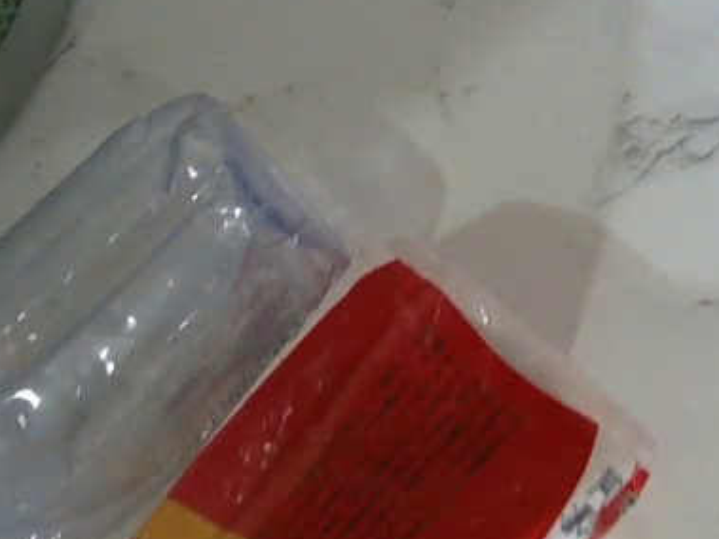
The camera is 16.1 centimeters above the table.
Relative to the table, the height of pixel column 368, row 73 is 0.0 centimeters.
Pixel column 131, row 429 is 3.2 centimeters above the table.
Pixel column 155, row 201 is 4.1 centimeters above the table.
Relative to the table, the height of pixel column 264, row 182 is 3.6 centimeters.
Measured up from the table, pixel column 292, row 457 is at 5.6 centimeters.
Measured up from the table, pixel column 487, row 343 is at 5.7 centimeters.
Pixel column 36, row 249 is 4.3 centimeters above the table.
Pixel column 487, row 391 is 5.8 centimeters above the table.
